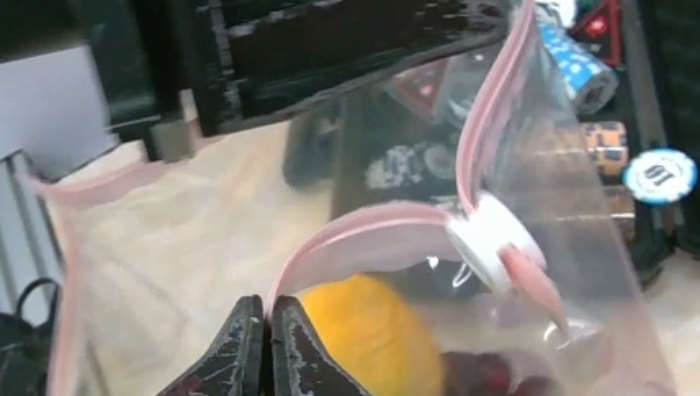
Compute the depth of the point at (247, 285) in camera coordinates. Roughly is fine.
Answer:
54 cm
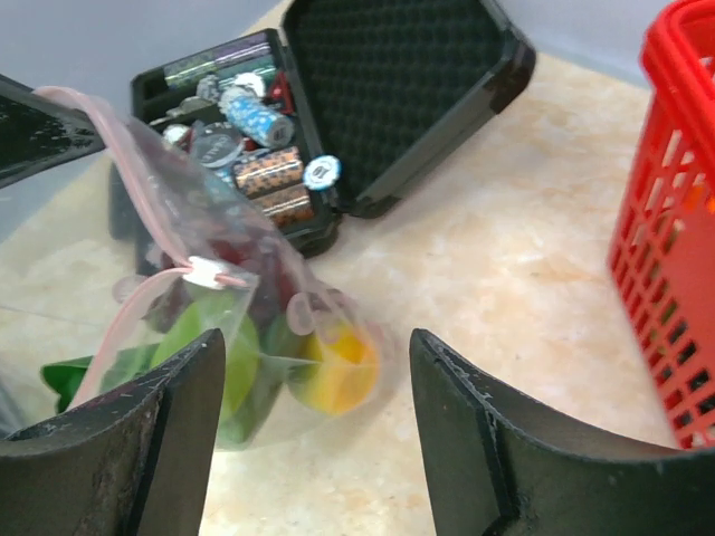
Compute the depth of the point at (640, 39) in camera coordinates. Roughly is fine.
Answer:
55 cm
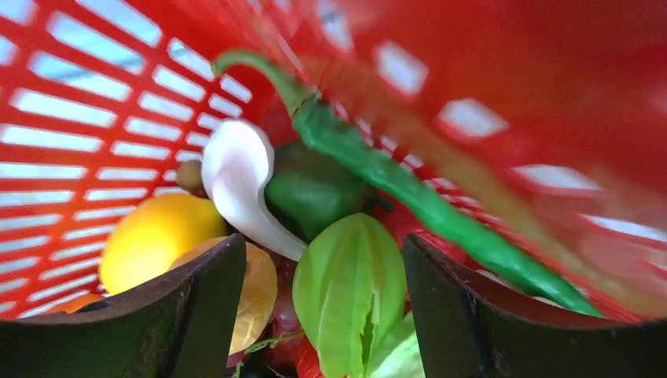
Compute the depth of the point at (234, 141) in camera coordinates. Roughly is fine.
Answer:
19 cm
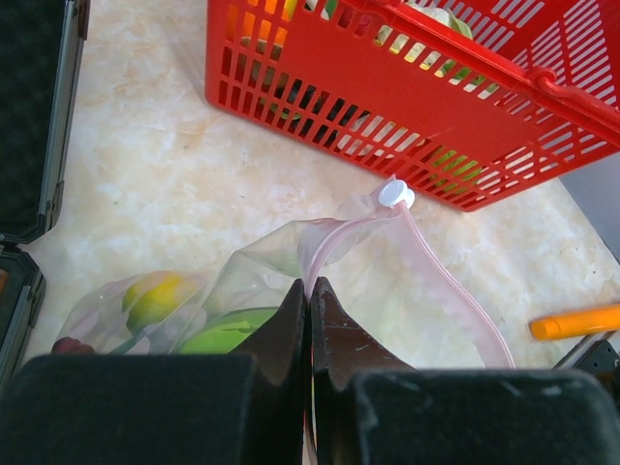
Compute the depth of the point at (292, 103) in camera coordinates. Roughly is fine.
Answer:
46 cm
